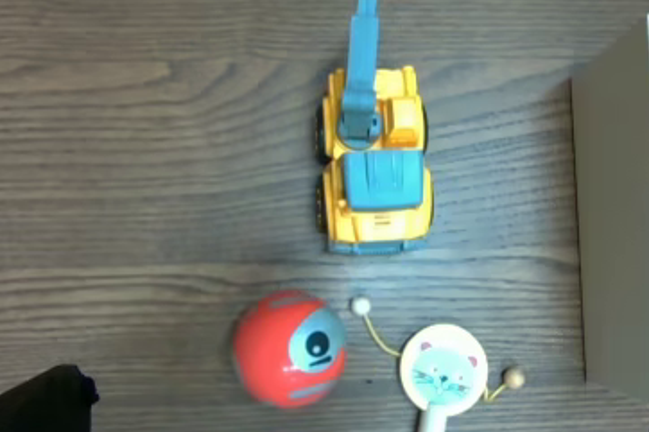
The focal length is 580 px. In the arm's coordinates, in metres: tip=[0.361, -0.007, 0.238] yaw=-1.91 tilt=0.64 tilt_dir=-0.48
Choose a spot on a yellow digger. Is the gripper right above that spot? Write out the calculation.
Yellow digger: at (373, 162)
Where the gripper would land: (332, 329)
Offset right in the picture: about 0.017 m
Offset up in the picture: about 0.080 m
Picture right, in the arm's axes = (cos(yaw), sin(yaw)) = (cos(-1.91), sin(-1.91)) = (-0.333, -0.943)
Picture up, in the arm's axes = (-sin(yaw), cos(yaw)) = (0.943, -0.333)
Move = offset right * picture right + offset up * picture up = 0.017 * (-0.333, -0.943) + 0.080 * (0.943, -0.333) = (0.070, -0.043) m
Goal = tip + move = (0.361, -0.007) + (0.070, -0.043) = (0.431, -0.050) m
Length of the move = sqrt(0.070^2 + (-0.043)^2) = 0.082 m
Lined up (within 0.02 m)? 0.082 >= 0.02, so no
